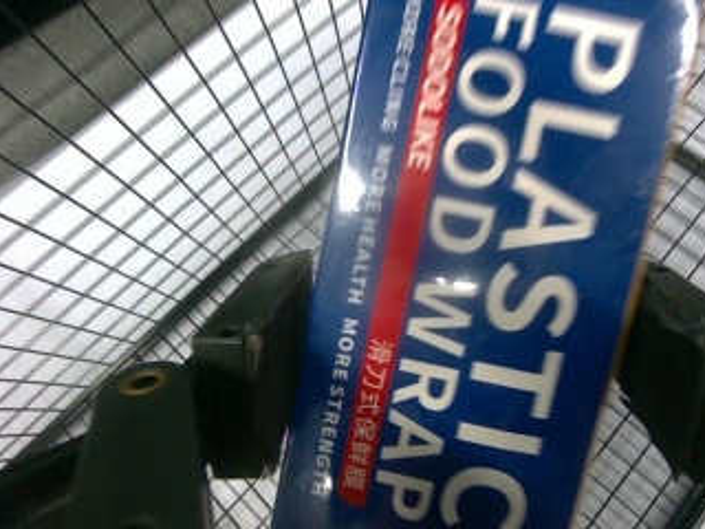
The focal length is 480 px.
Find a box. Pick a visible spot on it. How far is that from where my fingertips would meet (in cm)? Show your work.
Where the fingertips would meet: at (446, 292), depth ≈ 11.2 cm
Box: at (514, 98), depth ≈ 7.5 cm
Forward = object depth − fingertip depth = 7.5 − 11.2 = -3.7 cm
Right of the fingertips ≈ 0.8 cm
Down from the fingertips ≈ -3.3 cm
Total distance = √(forward² + right² + down²) = √((-3.7)² + 0.8² + (-3.3)²) = 5.0 cm
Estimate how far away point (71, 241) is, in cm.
14.3
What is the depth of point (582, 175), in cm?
7.6
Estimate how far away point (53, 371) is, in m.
0.176
